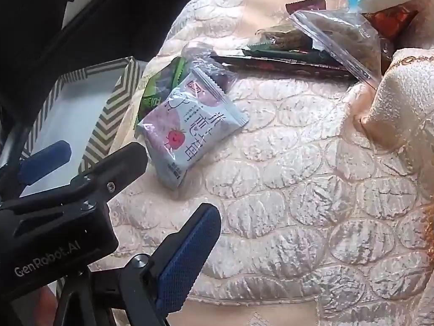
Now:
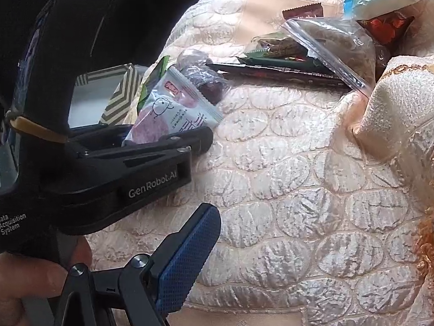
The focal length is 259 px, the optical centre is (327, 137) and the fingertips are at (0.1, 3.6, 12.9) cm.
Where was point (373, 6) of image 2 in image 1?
out of view
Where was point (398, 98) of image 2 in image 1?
[407, 87]
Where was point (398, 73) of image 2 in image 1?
[406, 64]
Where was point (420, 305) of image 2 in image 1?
[433, 290]
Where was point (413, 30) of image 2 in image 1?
[416, 23]
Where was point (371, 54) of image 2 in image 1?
[377, 47]
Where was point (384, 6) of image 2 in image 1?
[389, 0]
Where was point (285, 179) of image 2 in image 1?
[297, 168]
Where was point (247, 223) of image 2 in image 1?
[259, 213]
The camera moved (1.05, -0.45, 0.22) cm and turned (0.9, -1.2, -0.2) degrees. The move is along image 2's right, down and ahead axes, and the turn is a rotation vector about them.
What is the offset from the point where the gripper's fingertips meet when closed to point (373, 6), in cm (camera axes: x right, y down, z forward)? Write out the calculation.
In image 1: out of view, so can't triangulate
Depth by eye ≈ 21.6 cm
Right of the camera ≈ 4.2 cm
Down from the camera ≈ -12.2 cm
From the fingertips = (right, down, depth) − fingertips = (4.2, -12.2, 21.6) − (0.1, 3.6, 12.9) = (4.1, -15.8, 8.7) cm
Between the fingers? no
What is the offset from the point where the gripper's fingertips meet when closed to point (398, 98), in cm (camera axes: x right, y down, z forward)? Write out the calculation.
In image 1: (407, 87)
Lens distortion: too large to triangulate
Depth by eye ≈ 15.1 cm
Right of the camera = (x − centre x) × depth ÷ focal length = (398 − 327) × 15.1 ÷ 259 = 4.1 cm
Down from the camera = (y − centre y) × depth ÷ focal length = (98 − 137) × 15.1 ÷ 259 = -2.3 cm
From the fingertips = (right, down, depth) − fingertips = (4.1, -2.3, 15.1) − (0.1, 3.6, 12.9) = (4.0, -5.9, 2.2) cm
Between the fingers? no
